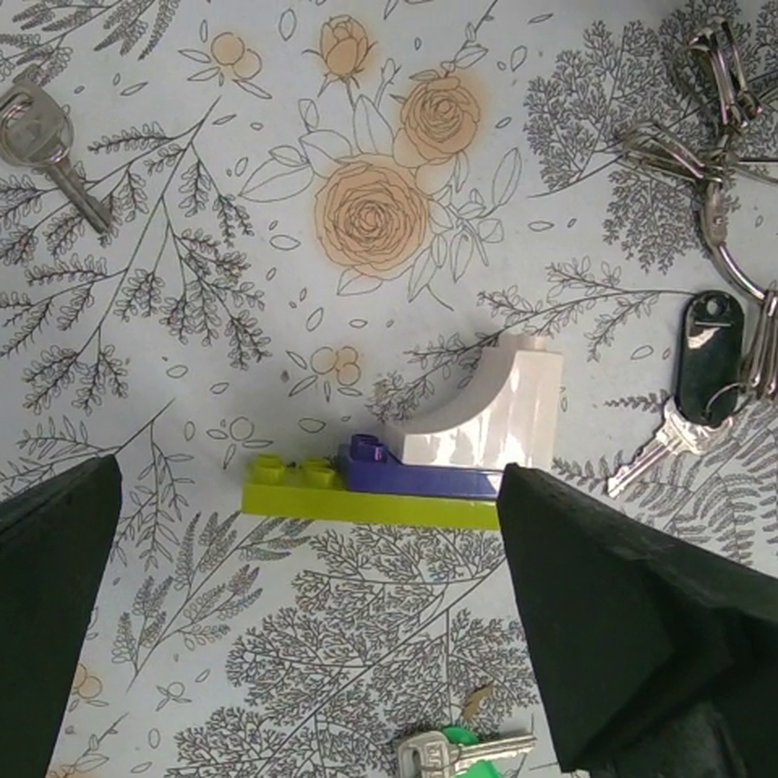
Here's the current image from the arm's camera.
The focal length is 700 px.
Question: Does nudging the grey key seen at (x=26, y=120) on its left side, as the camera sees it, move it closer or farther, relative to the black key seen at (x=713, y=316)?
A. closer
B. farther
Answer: A

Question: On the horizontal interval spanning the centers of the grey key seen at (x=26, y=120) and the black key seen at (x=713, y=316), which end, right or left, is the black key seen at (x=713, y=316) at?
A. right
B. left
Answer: A

